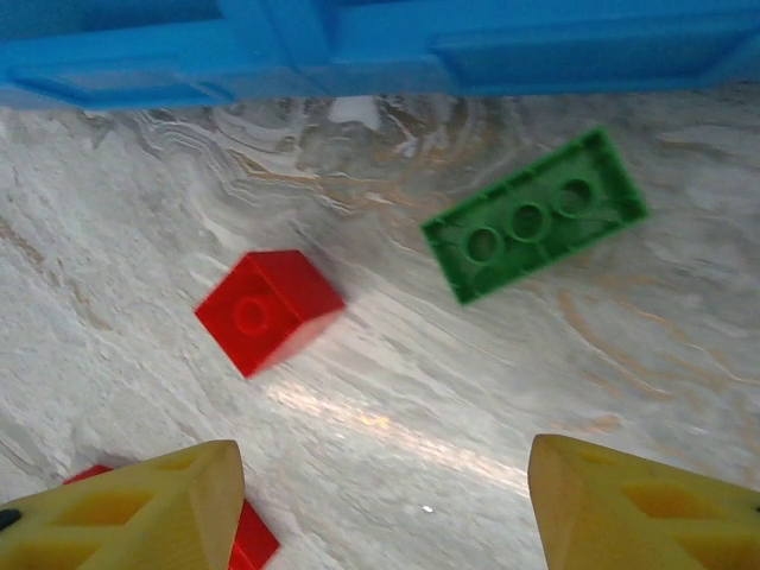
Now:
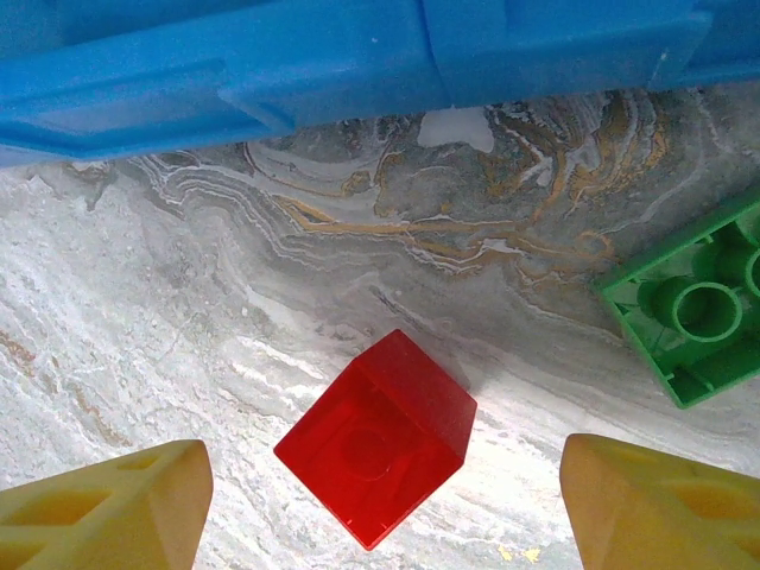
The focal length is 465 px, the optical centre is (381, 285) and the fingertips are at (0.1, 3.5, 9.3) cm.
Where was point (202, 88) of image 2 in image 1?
[163, 69]
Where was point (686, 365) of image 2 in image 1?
[470, 281]
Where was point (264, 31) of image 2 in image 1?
[200, 39]
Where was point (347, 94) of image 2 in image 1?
[259, 81]
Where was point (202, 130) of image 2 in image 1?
[173, 96]
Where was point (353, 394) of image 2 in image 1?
[245, 276]
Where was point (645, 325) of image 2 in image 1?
[456, 256]
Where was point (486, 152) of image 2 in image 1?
[373, 130]
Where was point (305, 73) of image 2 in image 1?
[225, 67]
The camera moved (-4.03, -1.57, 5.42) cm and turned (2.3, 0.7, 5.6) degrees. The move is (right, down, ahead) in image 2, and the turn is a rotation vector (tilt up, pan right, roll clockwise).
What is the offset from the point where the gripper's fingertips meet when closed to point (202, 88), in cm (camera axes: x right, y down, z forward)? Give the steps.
In image 1: (163, 69)
Lens distortion: small
Corrected for the turn = (163, 69) rotated by (-2.3, -0.7, -5.6) degrees = (141, 112)
Parallax in x = 141 - 202 = -61 px
Pixels from centre = 141 - 381 = -240 px
Depth = (focal length · move right - pixels from centre · move ahead) / parallax = (465 · (-4.03) - (-240) · 5.42) / (-61) = (-1873.95 - (-1300.8)) / (-61) = -573.15 / (-61) = 9.4 cm
Right of the camera = (x - centre x) · depth / focal length = (202 - 381) · 9.4 / 465 = -3.6 cm
Down from the camera = (y - centre y) · depth / focal length = (88 - 285) · 9.4 / 465 = -4.0 cm
Offset = (right, down, depth) - fingertips = (-3.6, -4.0, 9.4) - (0.1, 3.5, 9.3) = (-3.7, -7.5, 0.1) cm
Would closing now pinch that exact spot? no
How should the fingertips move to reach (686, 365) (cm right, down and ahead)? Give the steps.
In image 1: (470, 281)
Lens distortion: small
Corrected for the turn = (470, 281) rotated by (-2.3, -0.7, -5.6) degrees = (464, 291)
Parallax in x = 464 - 686 = -222 px
Pixels from centre = 464 - 381 = 83 px
Depth = (focal length · move right - pixels from centre · move ahead) / parallax = (465 · (-4.03) - 83 · 5.42) / (-222) = (-1873.95 - 449.86) / (-222) = -2323.81 / (-222) = 10.5 cm
Right of the camera = (x - centre x) · depth / focal length = (686 - 381) · 10.5 / 465 = 6.9 cm
Down from the camera = (y - centre y) · depth / focal length = (365 - 285) · 10.5 / 465 = 1.8 cm
Offset = (right, down, depth) - fingertips = (6.9, 1.8, 10.5) - (0.1, 3.5, 9.3) = (6.8, -1.7, 1.2) cm
Would closing now pinch that exact spot? no
